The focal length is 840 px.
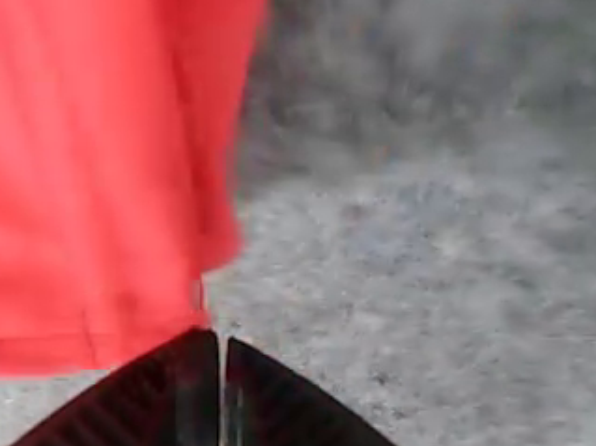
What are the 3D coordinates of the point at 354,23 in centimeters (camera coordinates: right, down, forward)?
(0.8, -2.8, 11.6)

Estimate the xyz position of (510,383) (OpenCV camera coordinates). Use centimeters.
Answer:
(4.2, 3.2, 16.9)

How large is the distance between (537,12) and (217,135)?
47 mm

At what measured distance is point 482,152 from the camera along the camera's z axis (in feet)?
0.427

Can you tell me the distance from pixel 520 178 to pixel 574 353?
0.046 m

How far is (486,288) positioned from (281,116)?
2.01 inches

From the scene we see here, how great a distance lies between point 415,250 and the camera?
0.479 ft

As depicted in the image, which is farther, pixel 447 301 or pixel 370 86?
pixel 447 301

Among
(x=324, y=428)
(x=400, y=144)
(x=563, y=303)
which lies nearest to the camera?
(x=324, y=428)

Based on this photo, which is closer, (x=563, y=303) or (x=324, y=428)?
(x=324, y=428)

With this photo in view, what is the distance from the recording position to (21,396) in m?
0.182

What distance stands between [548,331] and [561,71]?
5.7cm

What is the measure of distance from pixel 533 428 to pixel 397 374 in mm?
33

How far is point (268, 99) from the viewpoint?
12.6cm

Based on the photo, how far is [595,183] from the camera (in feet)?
0.437

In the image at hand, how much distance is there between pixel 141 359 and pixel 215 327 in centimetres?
4.1

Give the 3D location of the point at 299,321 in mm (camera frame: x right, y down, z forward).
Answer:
(0, 19, 161)

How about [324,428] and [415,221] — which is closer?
[324,428]

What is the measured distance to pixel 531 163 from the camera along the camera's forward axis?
13.1 centimetres

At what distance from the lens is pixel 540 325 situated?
15.7cm

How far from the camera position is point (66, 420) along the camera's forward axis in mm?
107

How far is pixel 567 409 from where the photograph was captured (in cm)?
17.3

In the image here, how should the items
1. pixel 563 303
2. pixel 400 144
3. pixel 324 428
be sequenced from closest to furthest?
pixel 324 428, pixel 400 144, pixel 563 303
